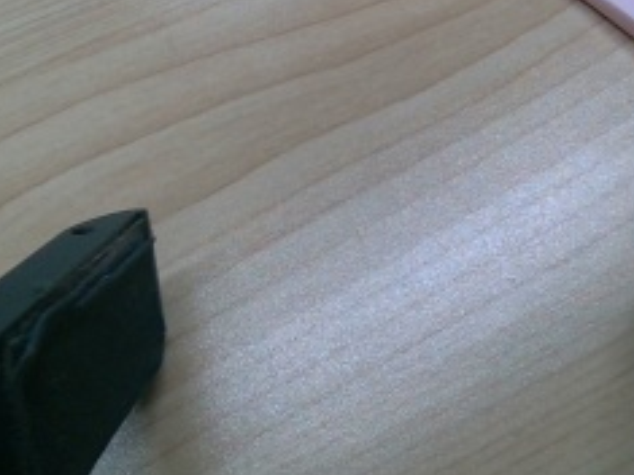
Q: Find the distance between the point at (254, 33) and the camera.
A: About 12.9 centimeters.
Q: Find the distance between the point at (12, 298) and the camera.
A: About 6.8 centimeters.
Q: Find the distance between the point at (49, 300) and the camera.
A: About 6.9 centimeters.
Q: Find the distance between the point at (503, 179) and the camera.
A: About 11.0 centimeters.
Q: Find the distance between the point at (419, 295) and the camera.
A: About 10.2 centimeters.
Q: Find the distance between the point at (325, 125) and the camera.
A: About 11.8 centimeters.
